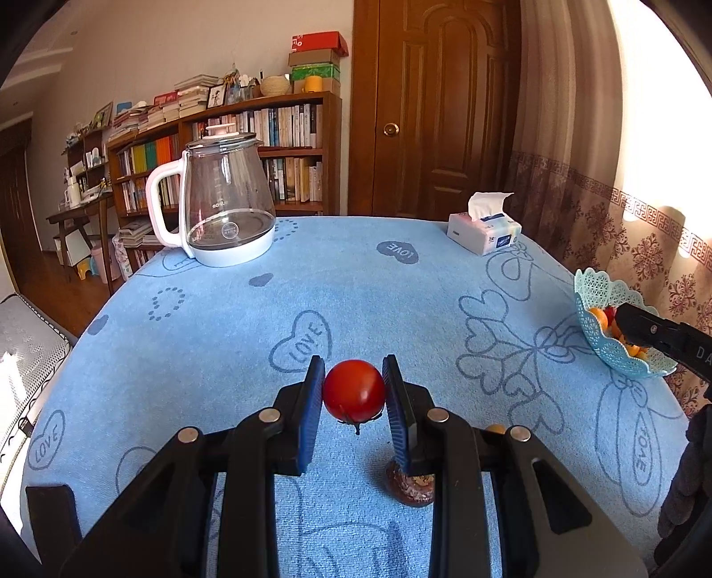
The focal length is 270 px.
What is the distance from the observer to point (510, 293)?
0.338m

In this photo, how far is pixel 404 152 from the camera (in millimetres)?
1208

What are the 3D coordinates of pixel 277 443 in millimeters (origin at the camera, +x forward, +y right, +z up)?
(68, -22, -43)

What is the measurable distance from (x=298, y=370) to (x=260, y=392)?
40 millimetres

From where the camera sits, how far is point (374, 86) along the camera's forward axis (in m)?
1.046

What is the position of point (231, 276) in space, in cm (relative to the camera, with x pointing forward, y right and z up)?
(34.5, -16.5, 2.3)

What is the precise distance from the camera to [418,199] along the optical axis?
1322mm

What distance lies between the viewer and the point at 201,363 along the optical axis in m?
0.223

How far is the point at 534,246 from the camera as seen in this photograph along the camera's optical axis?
481 mm

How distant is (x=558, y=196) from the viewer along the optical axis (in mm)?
753

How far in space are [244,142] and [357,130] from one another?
1064mm

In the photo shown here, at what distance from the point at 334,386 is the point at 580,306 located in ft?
1.011

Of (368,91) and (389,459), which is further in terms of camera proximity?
(368,91)

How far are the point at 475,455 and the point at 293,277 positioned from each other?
31.8 centimetres

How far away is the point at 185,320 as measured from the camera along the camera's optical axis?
0.867 ft

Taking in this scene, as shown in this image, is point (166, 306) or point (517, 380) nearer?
point (517, 380)

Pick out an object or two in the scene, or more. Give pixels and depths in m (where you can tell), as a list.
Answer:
- red tomato (354,396): 0.099 m
- glass kettle (225,214)
- basket (592,291)
- dark brown fruit (412,487): 0.132 m
- small orange fruit (495,429)
- tissue box (484,231): 0.412 m

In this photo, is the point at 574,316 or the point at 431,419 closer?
the point at 431,419
